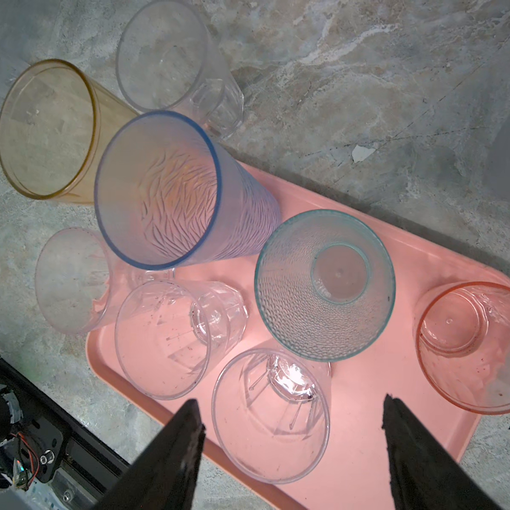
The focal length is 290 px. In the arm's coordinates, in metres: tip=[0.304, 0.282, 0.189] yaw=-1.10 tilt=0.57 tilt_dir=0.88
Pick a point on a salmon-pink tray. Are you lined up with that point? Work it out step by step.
Salmon-pink tray: at (348, 482)
Spot straight below the gripper: (317, 356)
Offset right in the image ~ 0.011 m
Offset up in the image ~ -0.139 m
Image right, in the arm's axes = (cos(yaw), sin(yaw)) = (cos(-1.10), sin(-1.10)) = (0.454, -0.891)
Image up, in the arm's axes = (-sin(yaw), cos(yaw)) = (0.891, 0.454)
Move = offset right * image right + offset up * image up = 0.011 * (0.454, -0.891) + (-0.139) * (0.891, 0.454) = (-0.119, -0.073) m
Goal = tip + move = (0.304, 0.282) + (-0.119, -0.073) = (0.185, 0.209) m
Distance to move = sqrt((-0.119)**2 + (-0.073)**2) = 0.140 m
Lined up (within 0.02 m)? 0.140 >= 0.02, so no
